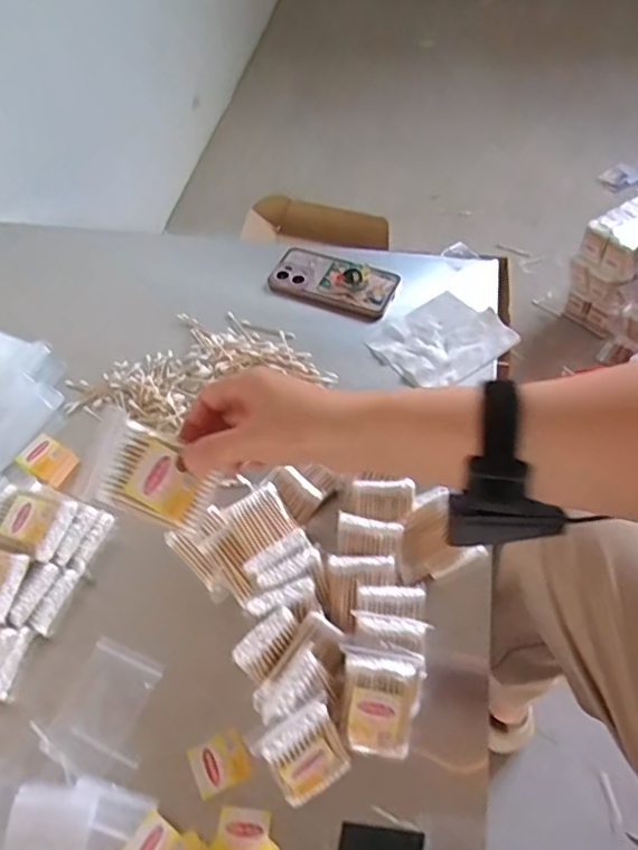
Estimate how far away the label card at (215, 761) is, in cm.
51.8
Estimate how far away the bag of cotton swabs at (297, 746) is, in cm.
48.4
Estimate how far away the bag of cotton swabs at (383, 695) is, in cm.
51.0
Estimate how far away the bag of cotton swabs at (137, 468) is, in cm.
42.0
